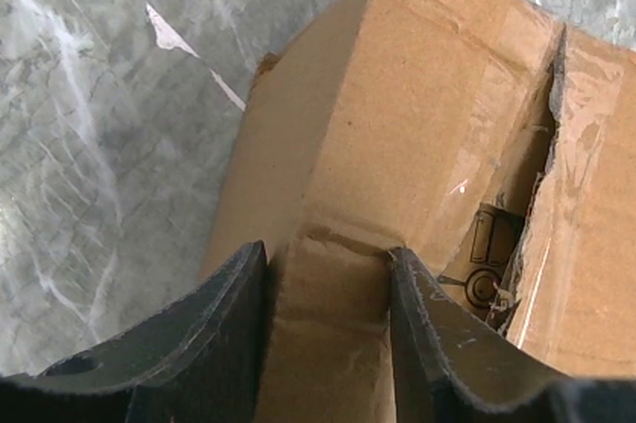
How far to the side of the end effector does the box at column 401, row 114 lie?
right by 0.7 inches
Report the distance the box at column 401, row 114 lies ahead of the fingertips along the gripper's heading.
1.0 inches
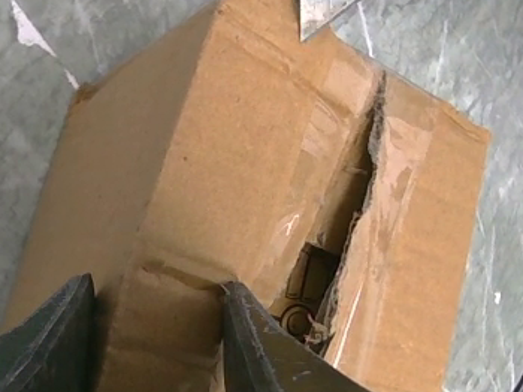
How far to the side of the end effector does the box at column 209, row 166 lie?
right by 0.5 inches
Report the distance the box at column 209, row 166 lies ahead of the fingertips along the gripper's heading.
0.8 inches
